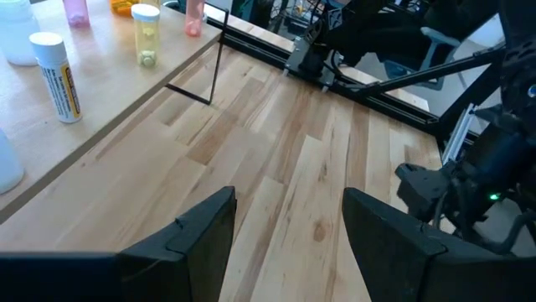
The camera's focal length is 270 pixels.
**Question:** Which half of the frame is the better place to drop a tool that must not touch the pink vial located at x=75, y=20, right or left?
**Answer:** Right.

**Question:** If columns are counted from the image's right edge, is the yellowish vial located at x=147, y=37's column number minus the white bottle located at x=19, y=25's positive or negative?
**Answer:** Negative.

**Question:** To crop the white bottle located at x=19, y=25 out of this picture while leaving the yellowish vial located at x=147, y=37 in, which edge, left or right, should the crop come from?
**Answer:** Left.

